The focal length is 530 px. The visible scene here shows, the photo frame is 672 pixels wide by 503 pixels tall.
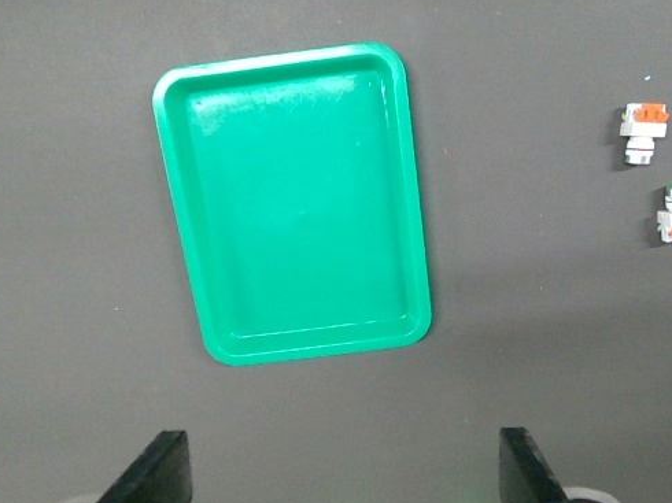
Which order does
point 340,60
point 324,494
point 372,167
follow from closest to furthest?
point 340,60 → point 372,167 → point 324,494

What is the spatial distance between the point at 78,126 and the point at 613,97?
1.930 feet

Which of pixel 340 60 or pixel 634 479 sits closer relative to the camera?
pixel 340 60

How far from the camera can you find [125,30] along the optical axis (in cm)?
58.4

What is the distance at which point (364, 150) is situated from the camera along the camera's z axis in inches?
23.23

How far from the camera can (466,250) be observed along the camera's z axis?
607 millimetres

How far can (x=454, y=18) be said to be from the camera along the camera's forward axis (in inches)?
21.86

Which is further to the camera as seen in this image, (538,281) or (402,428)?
(402,428)

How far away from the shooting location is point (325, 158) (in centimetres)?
59.5

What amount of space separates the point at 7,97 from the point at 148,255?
22.3 centimetres

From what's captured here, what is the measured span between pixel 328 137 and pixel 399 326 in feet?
0.76

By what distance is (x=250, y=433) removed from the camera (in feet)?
2.22

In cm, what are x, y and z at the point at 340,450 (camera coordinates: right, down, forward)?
(0.7, 25.4, 67.4)

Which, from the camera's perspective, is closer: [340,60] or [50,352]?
[340,60]

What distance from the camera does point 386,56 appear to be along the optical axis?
54.2cm

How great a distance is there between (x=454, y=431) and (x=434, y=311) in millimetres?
162

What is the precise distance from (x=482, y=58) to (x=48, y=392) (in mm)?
652

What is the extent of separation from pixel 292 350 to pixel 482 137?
323 millimetres

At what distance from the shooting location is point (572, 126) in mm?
569

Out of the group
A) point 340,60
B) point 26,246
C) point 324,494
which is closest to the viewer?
point 340,60

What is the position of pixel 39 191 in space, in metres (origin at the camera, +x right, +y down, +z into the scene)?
(-0.335, -0.068, 0.629)

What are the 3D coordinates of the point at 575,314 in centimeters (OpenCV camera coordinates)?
(28.7, 7.6, 61.4)

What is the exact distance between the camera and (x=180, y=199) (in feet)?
1.93
